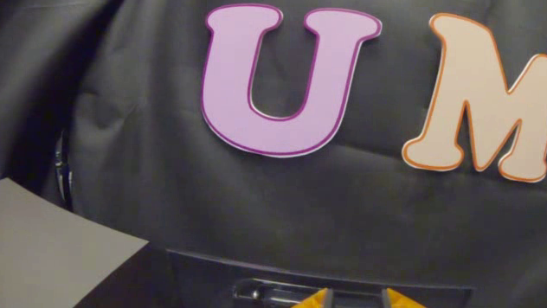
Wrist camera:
Operator: How far back from the lens is the point at x=286, y=0?
Robot: Roughly 44 cm.
Operator: Straight-line distance, the point at x=256, y=71 to the point at x=377, y=214?
Robot: Roughly 35 cm.
Operator: how far is it the point at x=176, y=168 to the point at x=278, y=255
Robot: Roughly 28 cm.
